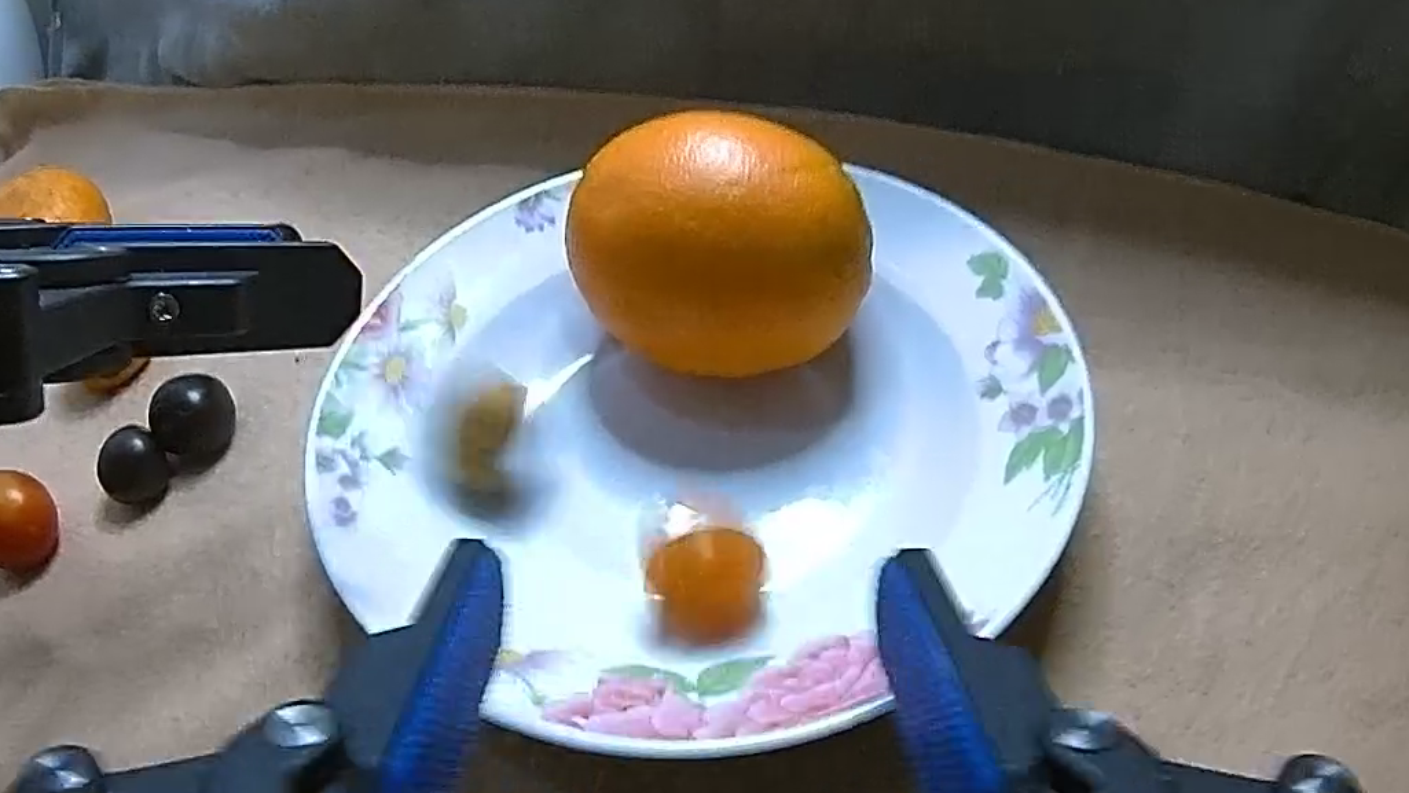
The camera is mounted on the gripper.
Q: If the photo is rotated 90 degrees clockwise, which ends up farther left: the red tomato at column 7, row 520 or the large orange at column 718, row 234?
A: the red tomato
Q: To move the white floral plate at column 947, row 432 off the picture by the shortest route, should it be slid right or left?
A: right
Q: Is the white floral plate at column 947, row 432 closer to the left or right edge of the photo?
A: right
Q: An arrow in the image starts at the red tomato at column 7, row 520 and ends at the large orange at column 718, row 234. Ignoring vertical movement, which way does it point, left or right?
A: right
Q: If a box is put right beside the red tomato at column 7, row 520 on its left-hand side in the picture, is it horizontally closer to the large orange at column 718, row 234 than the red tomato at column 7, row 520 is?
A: no
